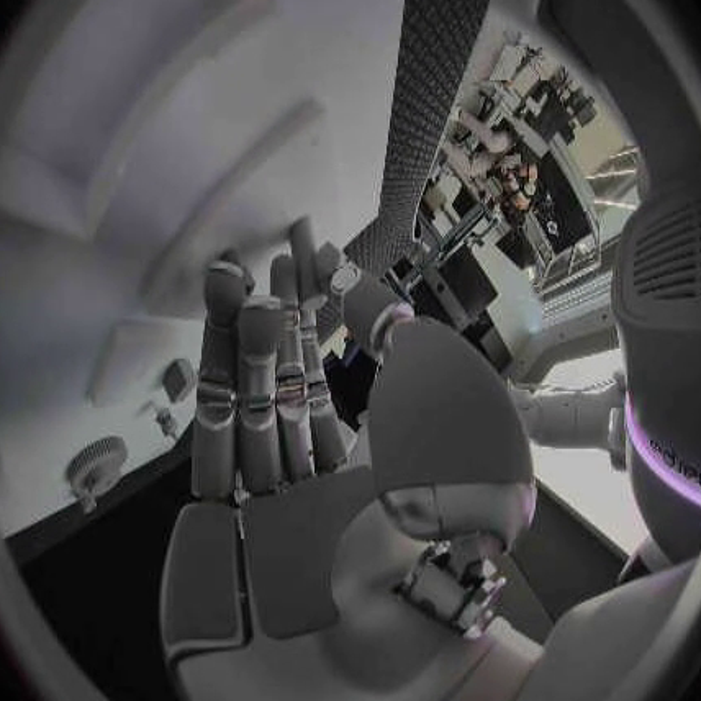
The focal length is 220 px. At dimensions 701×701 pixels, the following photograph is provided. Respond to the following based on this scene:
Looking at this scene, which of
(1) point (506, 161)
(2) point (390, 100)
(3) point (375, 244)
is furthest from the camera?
(1) point (506, 161)

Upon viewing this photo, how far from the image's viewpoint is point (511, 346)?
310.5 centimetres

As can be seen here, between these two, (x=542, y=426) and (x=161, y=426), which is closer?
(x=161, y=426)

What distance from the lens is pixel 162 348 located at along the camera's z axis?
0.344 feet

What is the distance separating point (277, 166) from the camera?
0.266 feet

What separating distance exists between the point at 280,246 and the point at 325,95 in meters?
0.077

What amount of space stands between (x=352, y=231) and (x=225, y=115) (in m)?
0.169

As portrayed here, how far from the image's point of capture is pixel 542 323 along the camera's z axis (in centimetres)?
279.3

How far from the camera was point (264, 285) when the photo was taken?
0.148 meters

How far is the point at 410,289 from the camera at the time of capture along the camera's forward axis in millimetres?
1107

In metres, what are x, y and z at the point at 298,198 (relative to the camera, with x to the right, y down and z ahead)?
(-0.029, -0.068, 0.110)

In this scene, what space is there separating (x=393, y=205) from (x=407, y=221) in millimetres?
109

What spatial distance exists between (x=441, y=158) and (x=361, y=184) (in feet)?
3.813

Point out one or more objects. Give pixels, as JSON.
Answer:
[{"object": "board", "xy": [115, 226]}, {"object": "gear", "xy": [94, 470]}]

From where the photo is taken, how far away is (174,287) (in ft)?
0.273

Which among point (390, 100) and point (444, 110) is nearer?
point (390, 100)

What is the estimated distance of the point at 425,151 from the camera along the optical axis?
0.187 meters

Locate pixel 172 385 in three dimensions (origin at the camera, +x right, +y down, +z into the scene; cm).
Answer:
(-11.7, 2.0, 11.7)
